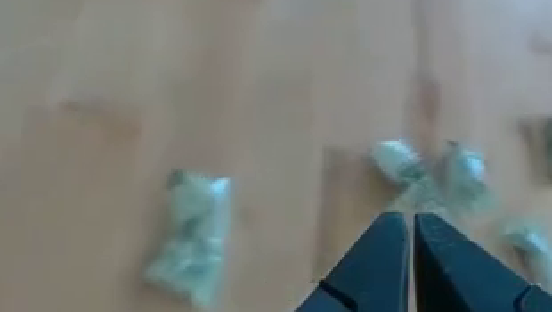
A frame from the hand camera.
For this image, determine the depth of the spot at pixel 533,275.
28.7cm

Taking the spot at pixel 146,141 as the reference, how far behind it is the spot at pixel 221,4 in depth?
4.8cm

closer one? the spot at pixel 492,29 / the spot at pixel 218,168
the spot at pixel 218,168

